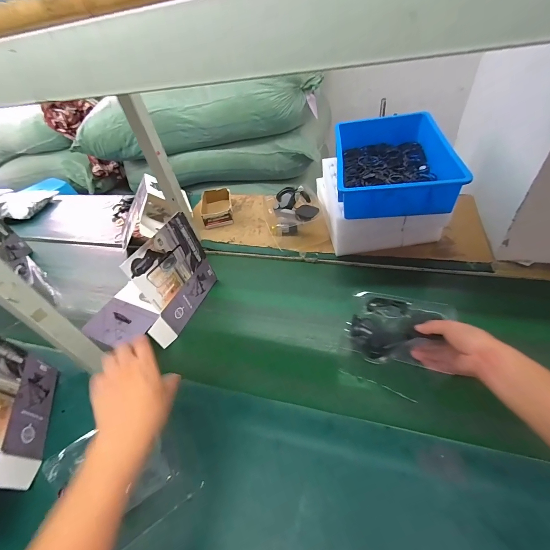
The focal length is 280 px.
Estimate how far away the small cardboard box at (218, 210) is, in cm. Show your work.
Opposite edges: (215, 189), (215, 227)
Real size ≈ 13.8 cm
Size in pixels = 227 - 189 = 38 px
Depth = focal length · real size / size in pixels = 280 · 13.8 / 38 = 101.7 cm
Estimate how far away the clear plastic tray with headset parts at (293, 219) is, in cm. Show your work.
Opposite edges: (265, 219), (325, 219)
Real size ≈ 18.3 cm
Size in pixels = 325 - 265 = 60 px
Depth = focal length · real size / size in pixels = 280 · 18.3 / 60 = 85.4 cm
